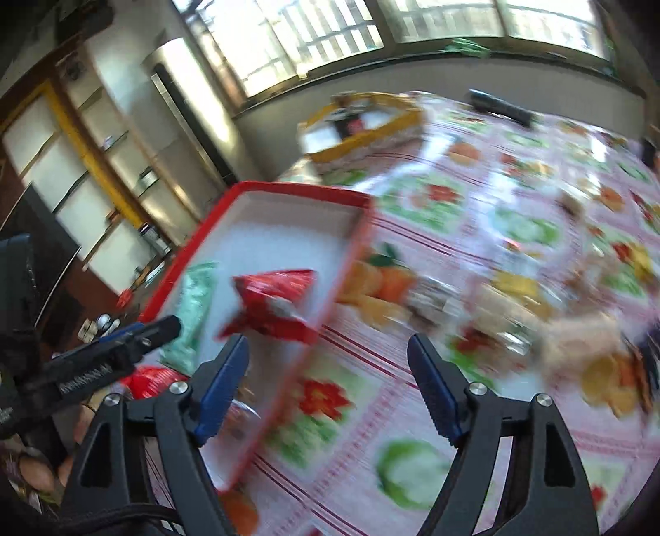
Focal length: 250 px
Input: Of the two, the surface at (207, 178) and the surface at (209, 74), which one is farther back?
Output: surface at (207, 178)
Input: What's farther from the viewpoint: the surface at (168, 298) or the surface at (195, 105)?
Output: surface at (195, 105)
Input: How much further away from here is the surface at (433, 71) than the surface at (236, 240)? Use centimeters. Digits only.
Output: 53.5
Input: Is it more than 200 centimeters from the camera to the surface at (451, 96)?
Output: No.
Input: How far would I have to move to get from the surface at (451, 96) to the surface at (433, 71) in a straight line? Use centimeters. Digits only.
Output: 14.6
